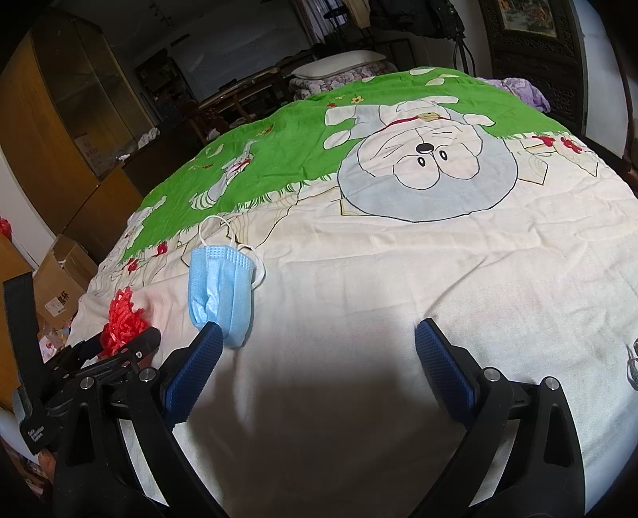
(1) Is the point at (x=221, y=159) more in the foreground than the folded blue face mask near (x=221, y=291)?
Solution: No
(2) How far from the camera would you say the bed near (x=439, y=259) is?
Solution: 12.5 cm
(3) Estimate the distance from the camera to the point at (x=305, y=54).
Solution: 280.1 cm
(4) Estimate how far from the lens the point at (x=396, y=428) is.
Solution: 7.9 cm
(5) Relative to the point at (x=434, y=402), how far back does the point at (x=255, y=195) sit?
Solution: 17.1 cm
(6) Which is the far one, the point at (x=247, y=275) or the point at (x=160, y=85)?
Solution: The point at (x=160, y=85)
